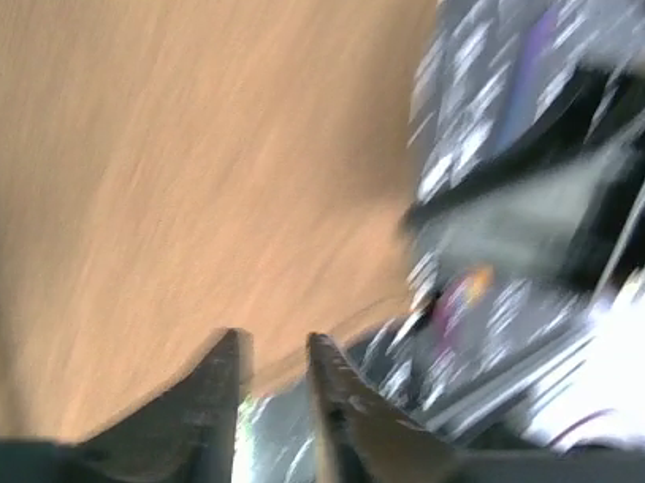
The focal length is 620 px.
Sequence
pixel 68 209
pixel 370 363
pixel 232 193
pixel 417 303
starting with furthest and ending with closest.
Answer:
pixel 417 303
pixel 370 363
pixel 232 193
pixel 68 209

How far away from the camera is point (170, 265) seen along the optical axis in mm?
240

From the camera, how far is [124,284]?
0.743ft

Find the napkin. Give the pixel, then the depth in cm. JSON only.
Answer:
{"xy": [173, 116], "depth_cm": 22.2}

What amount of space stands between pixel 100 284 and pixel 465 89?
26.8cm

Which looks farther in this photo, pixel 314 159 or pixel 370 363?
pixel 370 363

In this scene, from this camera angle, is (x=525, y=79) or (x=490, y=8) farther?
(x=525, y=79)

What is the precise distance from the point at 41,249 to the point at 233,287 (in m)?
0.09

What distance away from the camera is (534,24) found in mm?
451

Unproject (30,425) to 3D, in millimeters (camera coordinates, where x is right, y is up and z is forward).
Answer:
(-104, -65, 211)

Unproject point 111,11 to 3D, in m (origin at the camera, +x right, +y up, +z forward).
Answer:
(-0.067, 0.073, 0.193)

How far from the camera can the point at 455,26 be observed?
0.37m

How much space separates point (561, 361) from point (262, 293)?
1.882ft

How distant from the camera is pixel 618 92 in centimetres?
28.5

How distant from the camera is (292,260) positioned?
0.30 metres

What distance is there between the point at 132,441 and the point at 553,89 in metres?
0.50

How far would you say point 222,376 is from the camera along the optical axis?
10.8 cm

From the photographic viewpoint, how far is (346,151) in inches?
12.28
